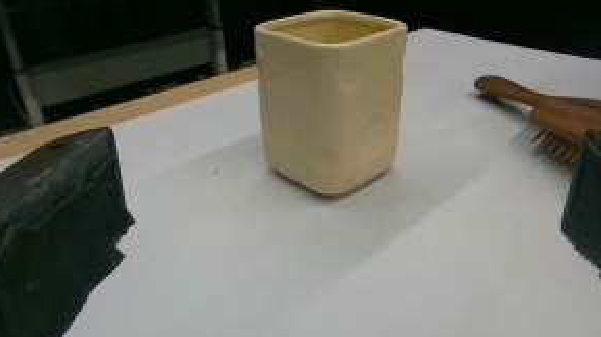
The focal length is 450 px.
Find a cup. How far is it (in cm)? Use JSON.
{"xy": [331, 53], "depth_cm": 26.0}
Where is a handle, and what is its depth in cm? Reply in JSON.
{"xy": [493, 84], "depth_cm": 45.2}
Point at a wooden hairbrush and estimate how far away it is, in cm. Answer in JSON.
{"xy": [566, 115], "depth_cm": 33.9}
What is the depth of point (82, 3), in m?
1.761
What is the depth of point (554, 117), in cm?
34.5
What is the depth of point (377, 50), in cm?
27.8
